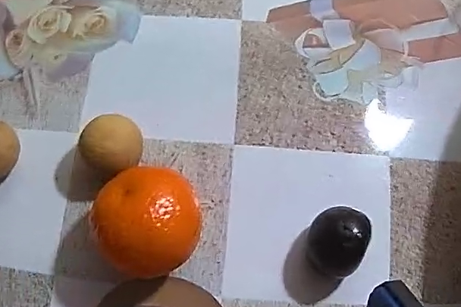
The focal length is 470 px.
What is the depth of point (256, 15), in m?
0.211
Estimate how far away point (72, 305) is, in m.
0.174
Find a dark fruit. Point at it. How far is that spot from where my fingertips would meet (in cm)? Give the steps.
Where the fingertips would meet: pixel (169, 266), depth ≈ 13.1 cm
Dark fruit: pixel (337, 239), depth ≈ 15.2 cm
Forward = object depth - fingertip depth = 15.2 - 13.1 = 2.1 cm
Right of the fingertips ≈ 5.8 cm
Down from the fingertips ≈ -0.2 cm
Straight-line distance = sqrt(forward^2 + right^2 + down^2) = sqrt(2.1^2 + 5.8^2 + (-0.2)^2) = 6.2 cm
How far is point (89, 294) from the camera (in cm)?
17.5
